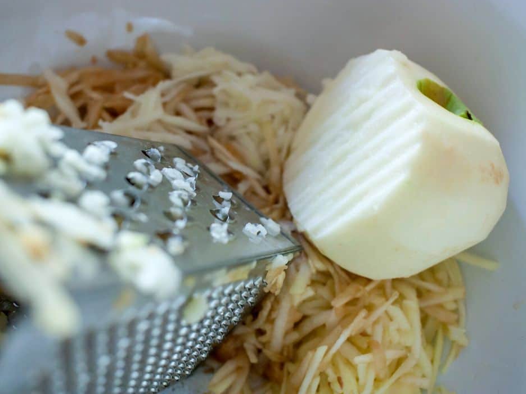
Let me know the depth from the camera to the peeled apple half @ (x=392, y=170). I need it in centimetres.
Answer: 22.9 centimetres or so.
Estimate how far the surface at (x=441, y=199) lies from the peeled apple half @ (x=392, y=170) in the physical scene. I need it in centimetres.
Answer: Around 1.6 centimetres.
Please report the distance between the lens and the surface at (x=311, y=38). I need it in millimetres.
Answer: 306 millimetres from the camera.
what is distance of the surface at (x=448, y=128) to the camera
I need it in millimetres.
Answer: Looks like 229 millimetres.
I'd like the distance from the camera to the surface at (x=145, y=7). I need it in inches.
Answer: Depth: 11.8 inches.
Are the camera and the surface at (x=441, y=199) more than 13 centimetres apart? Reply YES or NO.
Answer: YES
